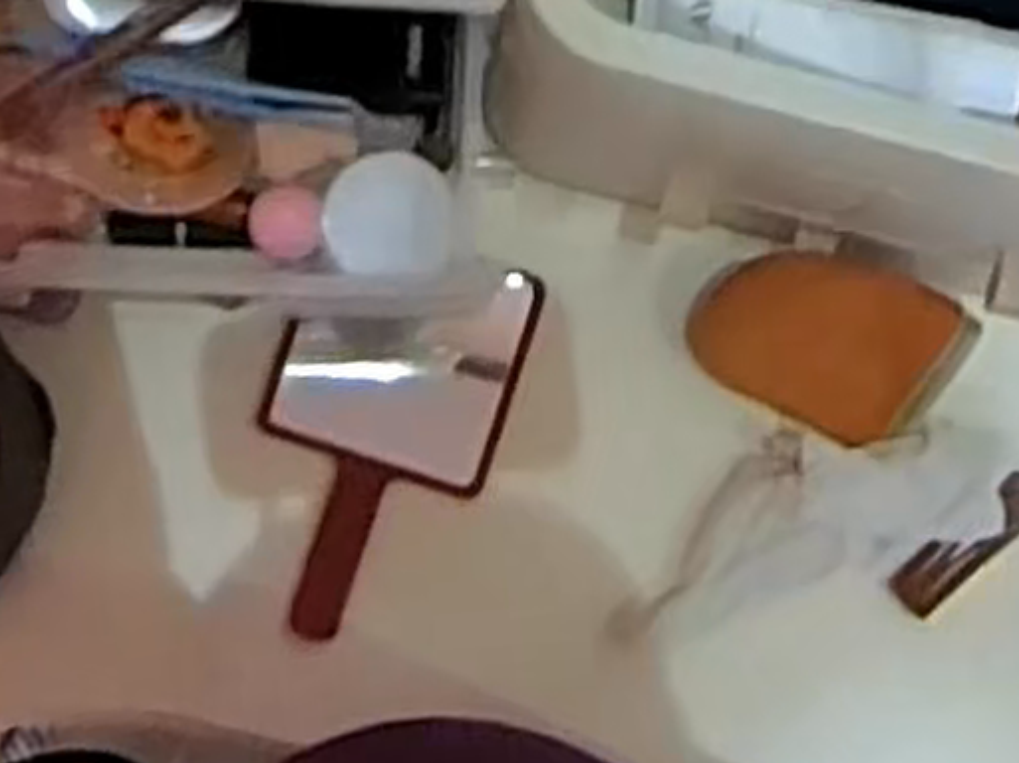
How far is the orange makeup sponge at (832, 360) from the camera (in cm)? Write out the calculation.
Endpoints: (711, 279), (939, 392)
Physical span ≈ 9.4 cm
Span in the image = √((939 − 711)² + (392 − 279)²) = 254 px
Focal length ≈ 1590 px
Depth = focal length × physical span ÷ span in the image = 1590 × 9.4 ÷ 254 = 58.8 cm
